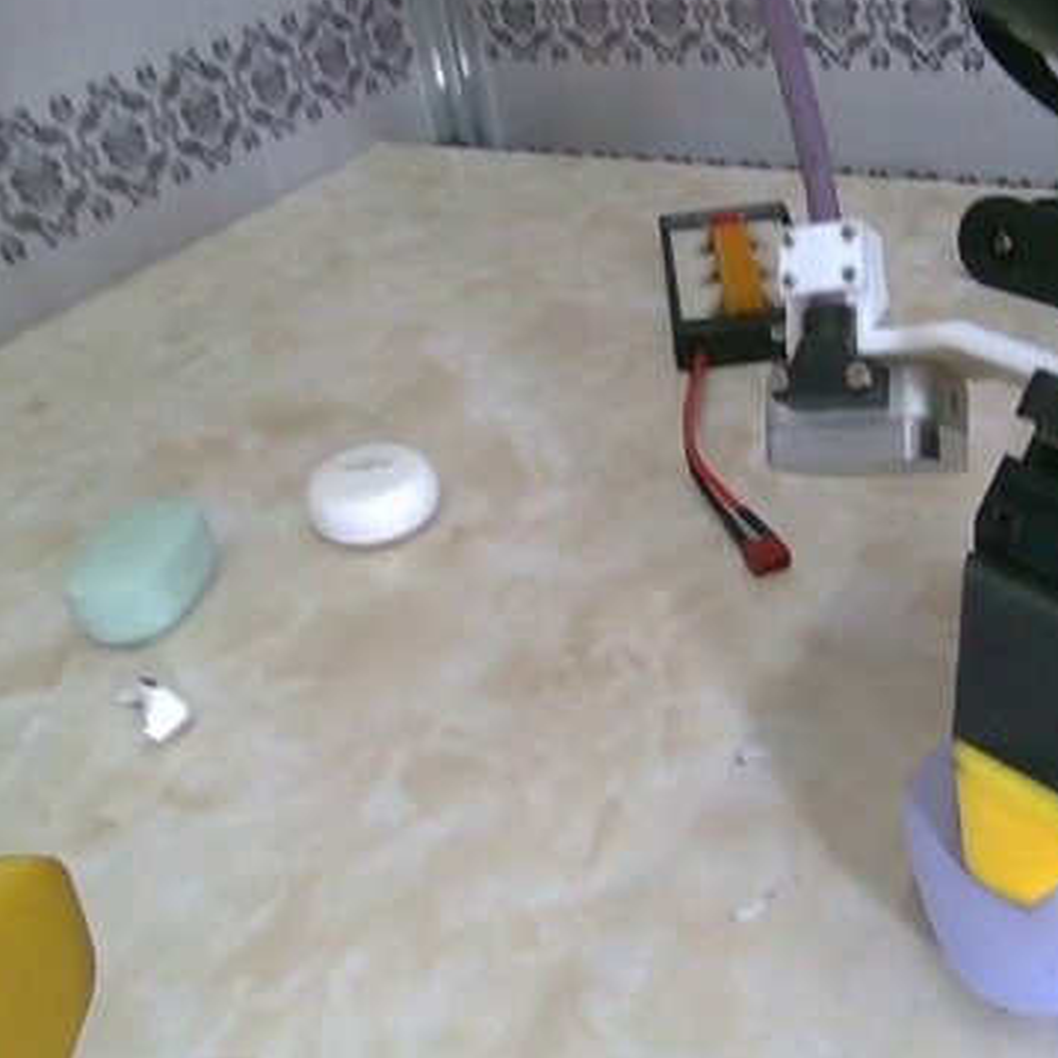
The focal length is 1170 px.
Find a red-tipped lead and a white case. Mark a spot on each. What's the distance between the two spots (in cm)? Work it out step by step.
Red-tipped lead: pixel (728, 506), depth ≈ 41.0 cm
White case: pixel (370, 492), depth ≈ 42.0 cm
Offset across the image ≈ 12.8 cm
Depth offset = 42.0 − 41.0 = 1.0 cm
Straight-line distance = √(offset across the image² + depth offset²) = √(12.8² + 1.0²) = 12.8 cm
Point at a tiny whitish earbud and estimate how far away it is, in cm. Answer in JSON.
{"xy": [164, 710], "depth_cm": 35.0}
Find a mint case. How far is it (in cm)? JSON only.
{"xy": [140, 568], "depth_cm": 38.5}
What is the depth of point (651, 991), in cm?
26.6
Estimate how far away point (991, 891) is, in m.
0.241
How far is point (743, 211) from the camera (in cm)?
60.1
